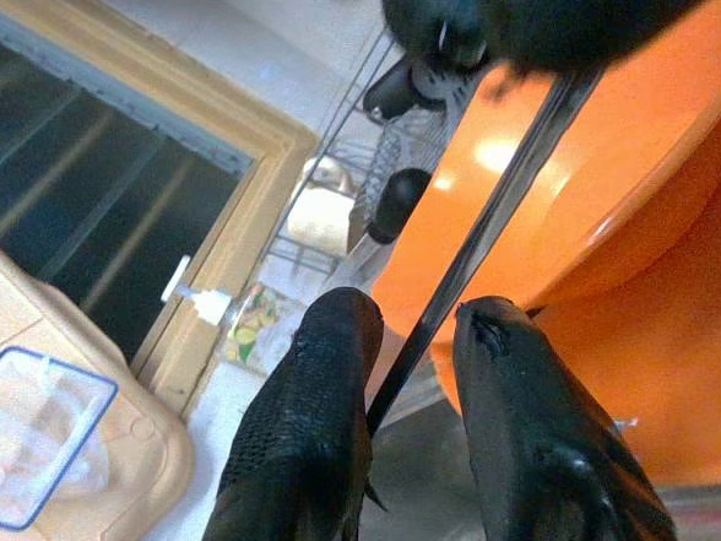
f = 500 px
(1) For this image, determine the depth of the spot at pixel <708, 434>. Report lengths in inches. Answer in a sentence.
Solution: The estimated depth of the spot at pixel <708, 434> from the camera is 4.6 inches.
(2) What's the depth of the spot at pixel <242, 49> in this frame, in inches? Answer in a sentence.
Solution: The distance from the camera to the spot at pixel <242, 49> is 28.7 inches.
(3) Compare the depth of the spot at pixel <21, 394> and the spot at pixel <526, 331>; which is closer to the camera? Answer in a sentence.
Solution: From the camera's viewpoint, the closer of the spot at pixel <21, 394> and the spot at pixel <526, 331> is the spot at pixel <526, 331>.
(4) Compare the depth of the spot at pixel <194, 52> and the spot at pixel <514, 206>; which is closer to the camera? Answer in a sentence.
Solution: Between the spot at pixel <194, 52> and the spot at pixel <514, 206>, the one that comes first in depth is the spot at pixel <514, 206>.
(5) Quick check: how far is the spot at pixel <323, 426> from the spot at pixel <514, 206>, in inches? Answer in a sentence.
Solution: The spot at pixel <514, 206> lies at a distance from the spot at pixel <323, 426> of about 1.8 inches.
(6) How far into the scene is the spot at pixel <323, 426>, counting from the camera, in inches? Answer in a sentence.
Solution: The estimated depth of the spot at pixel <323, 426> from the camera is 2.4 inches.
(7) Distance between the spot at pixel <526, 331> and the spot at pixel <21, 394> please
Report lengths in inches. Answer in a sentence.
Solution: Going straight from the spot at pixel <526, 331> to the spot at pixel <21, 394> covers 17.9 inches.
(8) How far off is the spot at pixel <242, 49> from the spot at pixel <708, 434>, in inches? Answer in a sentence.
Solution: Measured point to point, the spot at pixel <708, 434> and the spot at pixel <242, 49> are 29.8 inches apart.
